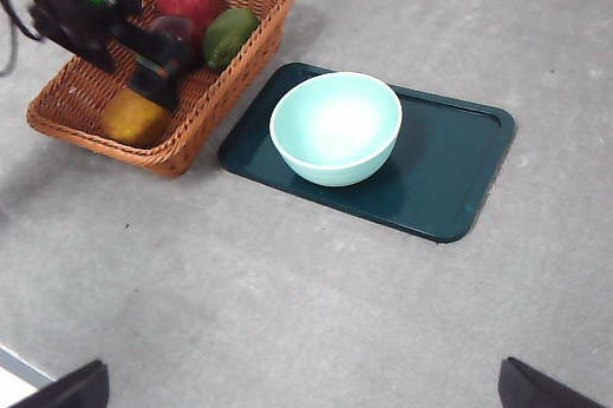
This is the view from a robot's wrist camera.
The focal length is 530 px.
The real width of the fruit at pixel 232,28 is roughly 4.5 centimeters.
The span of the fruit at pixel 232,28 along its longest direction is 7.3 centimeters.
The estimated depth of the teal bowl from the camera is 53.1 centimeters.
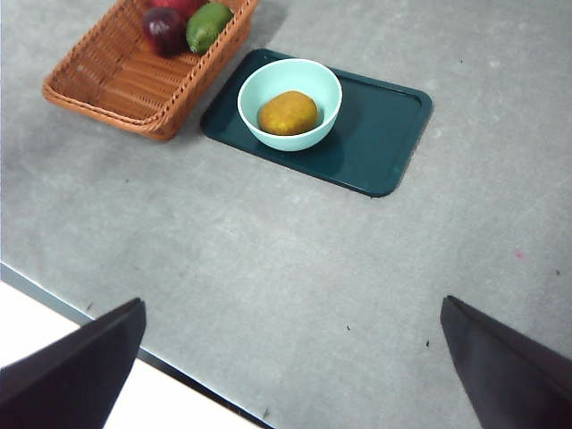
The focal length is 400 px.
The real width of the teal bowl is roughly 11.6 centimeters.
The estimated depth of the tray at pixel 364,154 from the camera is 48.1 centimeters.
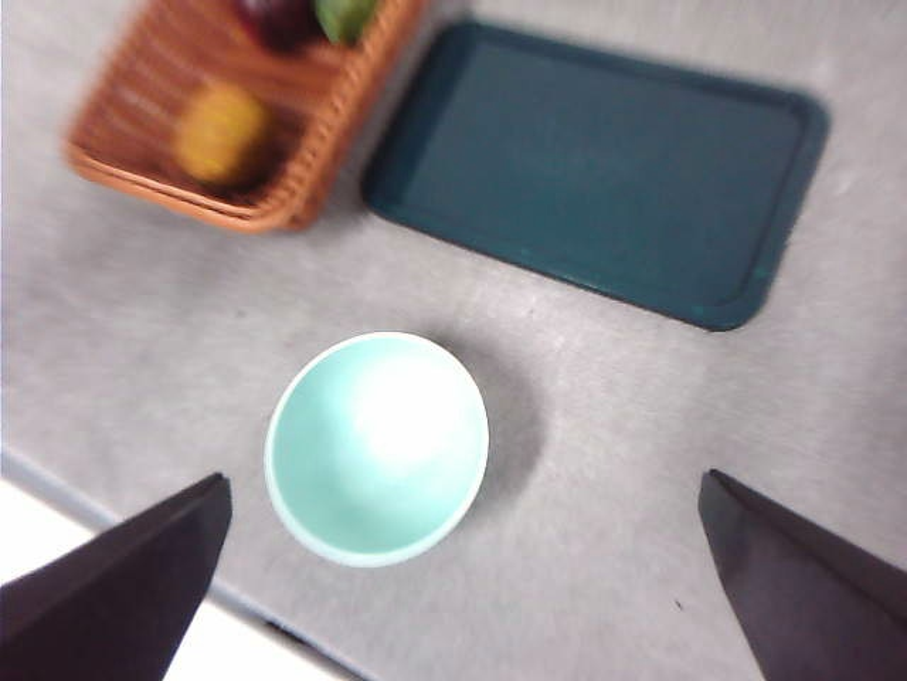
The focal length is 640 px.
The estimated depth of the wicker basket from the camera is 47.3 centimeters.
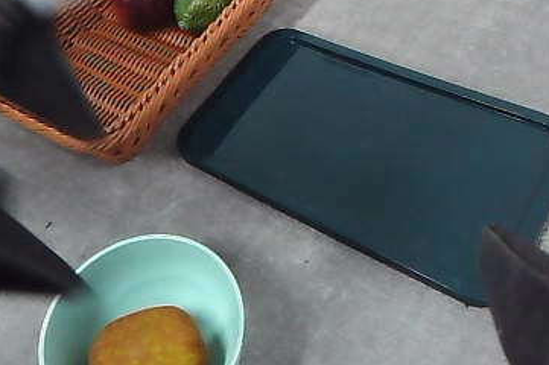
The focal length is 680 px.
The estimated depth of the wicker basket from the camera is 60.4 centimeters.
